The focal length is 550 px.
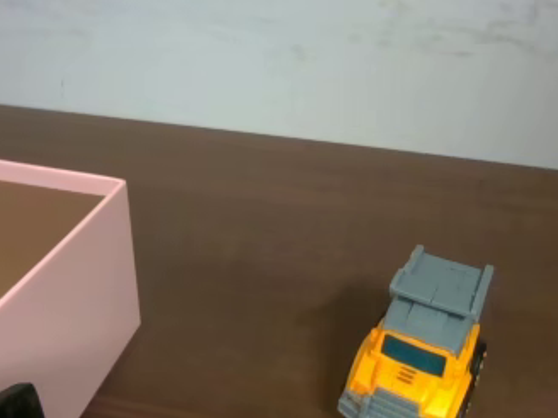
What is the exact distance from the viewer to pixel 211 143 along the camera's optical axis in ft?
1.967

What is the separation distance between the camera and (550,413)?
0.305m

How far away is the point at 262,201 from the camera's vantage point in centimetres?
49.8

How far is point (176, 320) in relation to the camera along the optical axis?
360 millimetres

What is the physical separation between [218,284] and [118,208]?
0.389 ft

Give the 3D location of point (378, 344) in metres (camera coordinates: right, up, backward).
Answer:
(0.051, -0.069, -0.279)

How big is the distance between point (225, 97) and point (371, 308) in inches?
13.02

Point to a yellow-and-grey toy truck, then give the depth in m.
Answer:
(421, 352), 0.268 m

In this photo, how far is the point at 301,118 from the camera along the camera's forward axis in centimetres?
61.4

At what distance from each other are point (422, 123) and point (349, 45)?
0.116 metres

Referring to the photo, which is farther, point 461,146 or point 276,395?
point 461,146

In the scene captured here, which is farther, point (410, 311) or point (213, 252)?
point (213, 252)

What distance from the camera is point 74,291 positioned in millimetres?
263

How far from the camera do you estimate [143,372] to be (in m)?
0.321

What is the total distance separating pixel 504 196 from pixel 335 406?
0.319m

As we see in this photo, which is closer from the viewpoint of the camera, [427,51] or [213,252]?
[213,252]

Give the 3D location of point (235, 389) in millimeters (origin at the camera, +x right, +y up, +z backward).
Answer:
(-24, -102, -312)

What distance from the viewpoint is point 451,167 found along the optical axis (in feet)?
1.909
